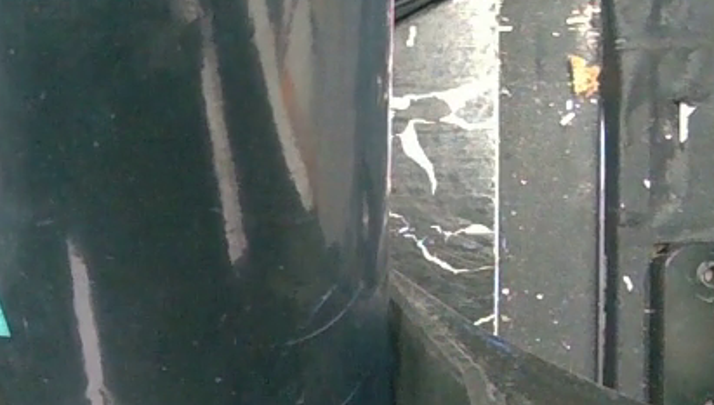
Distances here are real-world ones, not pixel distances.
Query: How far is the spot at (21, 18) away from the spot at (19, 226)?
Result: Approximately 1 inch.
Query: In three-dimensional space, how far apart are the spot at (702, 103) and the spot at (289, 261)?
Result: Approximately 8 inches.
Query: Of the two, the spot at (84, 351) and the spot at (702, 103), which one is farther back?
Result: The spot at (702, 103).
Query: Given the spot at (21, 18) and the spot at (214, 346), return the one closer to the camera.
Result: The spot at (21, 18).
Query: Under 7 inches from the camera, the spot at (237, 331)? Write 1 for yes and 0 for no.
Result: 1
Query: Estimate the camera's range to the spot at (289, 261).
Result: Approximately 3 inches.
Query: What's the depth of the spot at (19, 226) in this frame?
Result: Approximately 3 inches.
